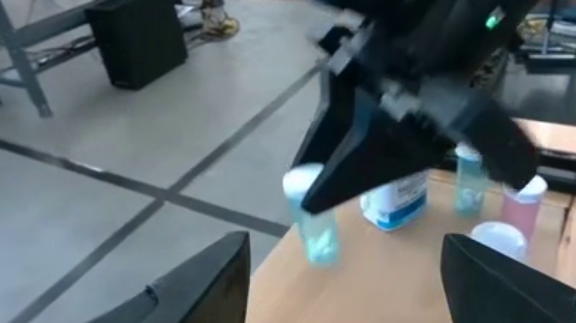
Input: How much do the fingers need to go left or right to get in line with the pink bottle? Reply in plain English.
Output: 0.132 meters right.
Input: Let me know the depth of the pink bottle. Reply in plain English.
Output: Around 0.303 meters.
